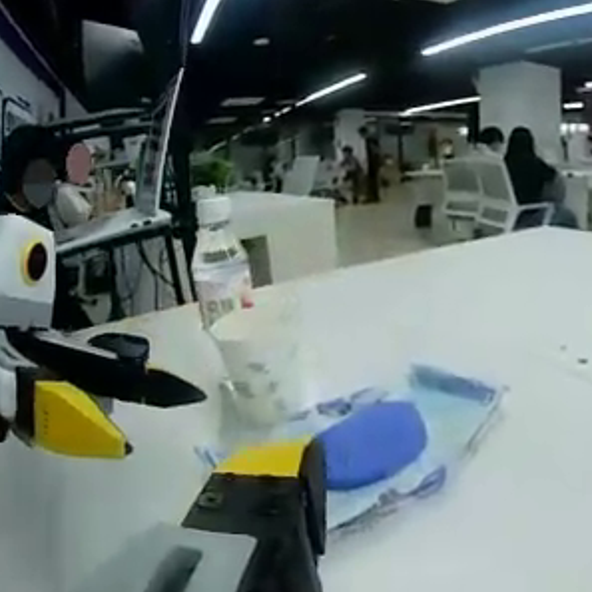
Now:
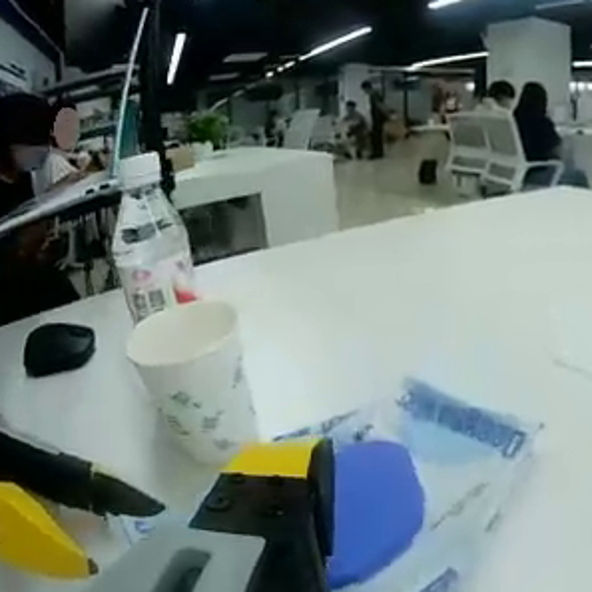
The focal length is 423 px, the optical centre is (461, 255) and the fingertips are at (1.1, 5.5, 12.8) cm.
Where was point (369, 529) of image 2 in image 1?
[383, 451]
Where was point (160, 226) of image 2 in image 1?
[230, 252]
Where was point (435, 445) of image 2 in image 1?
[434, 403]
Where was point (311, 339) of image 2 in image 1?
[336, 345]
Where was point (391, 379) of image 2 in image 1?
[401, 369]
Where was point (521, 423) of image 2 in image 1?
[493, 386]
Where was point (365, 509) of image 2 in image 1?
[384, 439]
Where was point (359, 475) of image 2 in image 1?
[377, 422]
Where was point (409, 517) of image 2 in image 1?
[415, 444]
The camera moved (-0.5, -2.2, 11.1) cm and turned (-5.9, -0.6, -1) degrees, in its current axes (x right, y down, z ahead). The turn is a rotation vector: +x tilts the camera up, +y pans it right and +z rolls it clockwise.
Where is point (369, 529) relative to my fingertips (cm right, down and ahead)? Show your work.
Match in image 1: (383, 451)
Lens distortion: too large to triangulate
Depth ~ 15.6 cm
Right of the camera ~ -4.1 cm
Down from the camera ~ 12.2 cm
Offset = (right, down, depth) - fingertips = (-4.1, 12.2, 15.6) - (1.1, 5.5, 12.8) = (-5.2, 6.7, 2.8) cm
Would the fingertips close on that exact spot? no
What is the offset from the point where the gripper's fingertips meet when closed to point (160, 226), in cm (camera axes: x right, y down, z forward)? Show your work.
Match in image 1: (230, 252)
Lens distortion: too large to triangulate
Depth ~ 22.0 cm
Right of the camera ~ -19.3 cm
Down from the camera ~ -1.9 cm
Offset = (right, down, depth) - fingertips = (-19.3, -1.9, 22.0) - (1.1, 5.5, 12.8) = (-20.4, -7.4, 9.2) cm
Would the fingertips close on that exact spot? no
